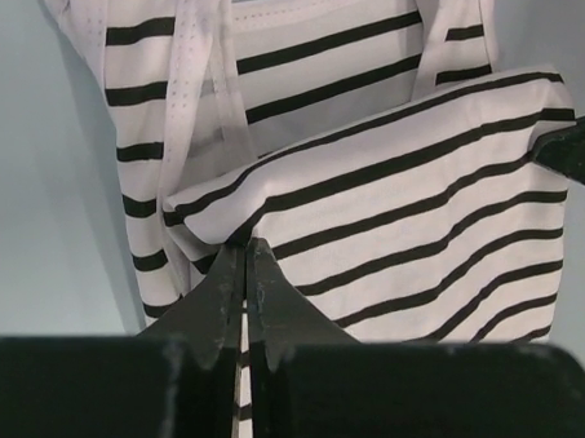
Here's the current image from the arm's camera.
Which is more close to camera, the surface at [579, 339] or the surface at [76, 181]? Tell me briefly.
Going with the surface at [76, 181].
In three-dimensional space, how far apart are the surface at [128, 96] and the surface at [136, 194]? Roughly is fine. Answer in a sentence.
My estimate is 3 cm.
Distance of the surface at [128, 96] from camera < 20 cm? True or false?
True
